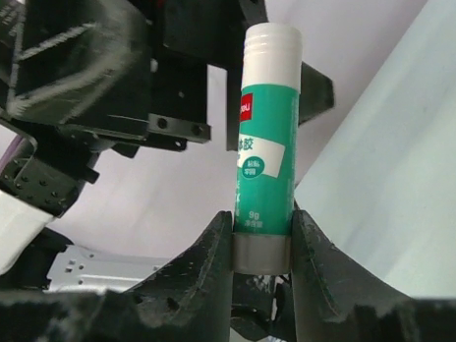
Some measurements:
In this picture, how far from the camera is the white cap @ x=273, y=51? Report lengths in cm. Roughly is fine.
14 centimeters

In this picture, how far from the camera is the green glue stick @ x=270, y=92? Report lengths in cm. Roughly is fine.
13 centimeters

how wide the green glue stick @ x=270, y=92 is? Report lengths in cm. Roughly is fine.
2 centimeters

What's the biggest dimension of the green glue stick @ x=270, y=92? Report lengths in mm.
80 millimeters

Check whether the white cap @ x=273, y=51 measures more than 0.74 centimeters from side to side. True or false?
true

